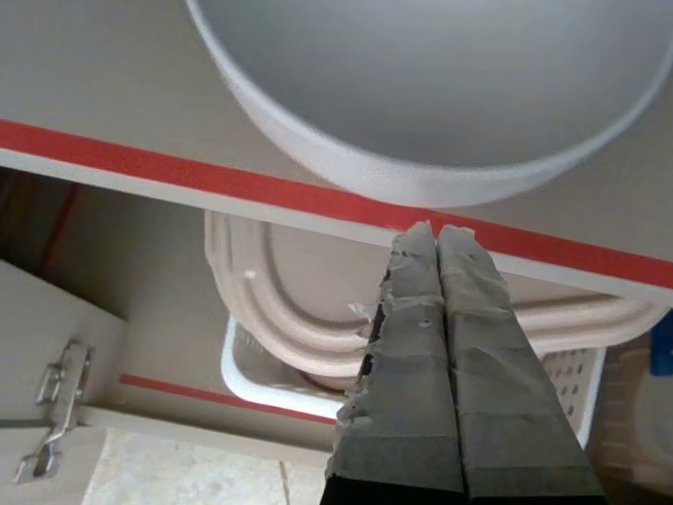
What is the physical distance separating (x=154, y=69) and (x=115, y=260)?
0.461 meters

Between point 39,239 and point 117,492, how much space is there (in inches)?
11.14

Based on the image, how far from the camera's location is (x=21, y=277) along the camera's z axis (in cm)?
38.9

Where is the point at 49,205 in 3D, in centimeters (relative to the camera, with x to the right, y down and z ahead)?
(-30.5, -4.9, 61.6)

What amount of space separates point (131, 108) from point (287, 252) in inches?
4.29

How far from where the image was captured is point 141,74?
0.593 feet

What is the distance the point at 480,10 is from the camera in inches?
6.18

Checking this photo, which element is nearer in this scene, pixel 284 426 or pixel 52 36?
pixel 52 36

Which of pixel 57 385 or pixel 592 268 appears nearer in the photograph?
pixel 592 268

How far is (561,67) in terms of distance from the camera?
0.135 m

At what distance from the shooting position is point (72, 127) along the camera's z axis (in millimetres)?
175

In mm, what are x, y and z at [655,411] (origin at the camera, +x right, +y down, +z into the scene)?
(253, 126, 400)

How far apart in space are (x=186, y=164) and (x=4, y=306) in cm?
27.4

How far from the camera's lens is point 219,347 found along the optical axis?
0.572 meters

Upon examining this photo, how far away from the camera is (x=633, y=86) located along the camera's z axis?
0.114 metres

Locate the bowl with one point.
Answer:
(430, 78)

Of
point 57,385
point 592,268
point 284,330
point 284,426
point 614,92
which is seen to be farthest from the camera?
point 284,426

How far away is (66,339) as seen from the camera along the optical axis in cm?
46.3
